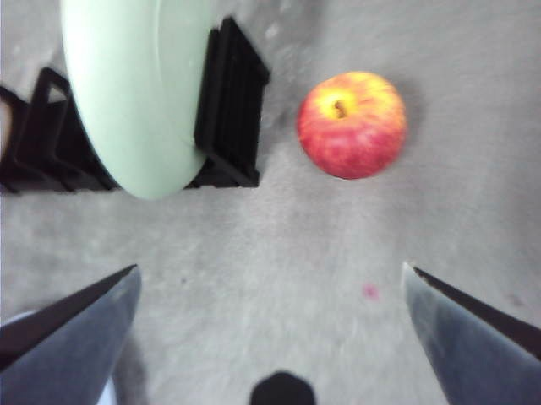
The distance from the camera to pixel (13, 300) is 0.401 m.
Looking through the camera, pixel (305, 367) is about 0.273 m away.
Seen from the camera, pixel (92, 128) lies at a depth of 0.196 m.
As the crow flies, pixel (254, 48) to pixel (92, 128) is 0.180 m.
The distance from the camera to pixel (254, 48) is 0.329 m.
